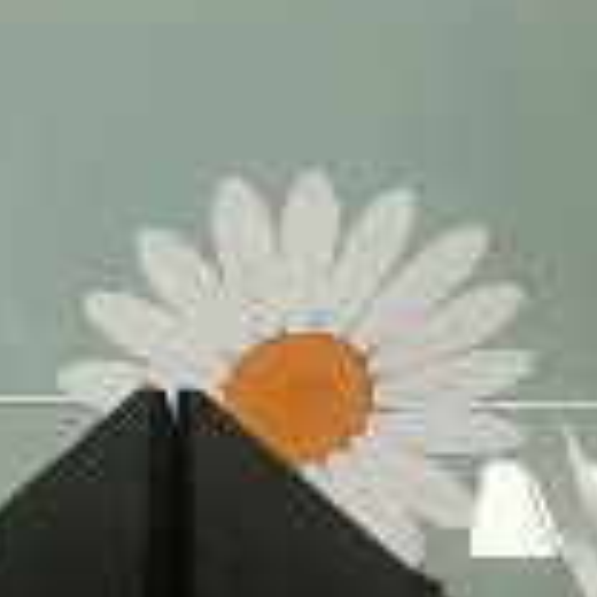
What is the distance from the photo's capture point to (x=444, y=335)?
0.346 meters

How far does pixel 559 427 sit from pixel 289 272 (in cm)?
8.6

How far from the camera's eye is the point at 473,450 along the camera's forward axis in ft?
1.185

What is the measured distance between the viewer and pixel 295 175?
32.2 centimetres

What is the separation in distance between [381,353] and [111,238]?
74 mm

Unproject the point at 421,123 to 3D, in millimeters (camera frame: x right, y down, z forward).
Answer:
(29, -41, 323)

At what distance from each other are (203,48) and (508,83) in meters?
0.072

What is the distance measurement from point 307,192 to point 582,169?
0.220ft

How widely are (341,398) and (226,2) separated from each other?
0.343 feet

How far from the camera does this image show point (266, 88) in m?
0.313

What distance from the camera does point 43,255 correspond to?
0.318 meters

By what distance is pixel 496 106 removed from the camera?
0.325 metres

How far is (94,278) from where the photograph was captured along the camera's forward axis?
0.323m

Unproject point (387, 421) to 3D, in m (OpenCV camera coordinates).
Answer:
(0.022, 0.031, 0.353)

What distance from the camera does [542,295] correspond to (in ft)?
1.138

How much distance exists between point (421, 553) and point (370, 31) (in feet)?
0.466

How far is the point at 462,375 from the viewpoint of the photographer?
0.352 meters

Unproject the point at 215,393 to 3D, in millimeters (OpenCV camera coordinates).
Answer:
(-20, 23, 340)
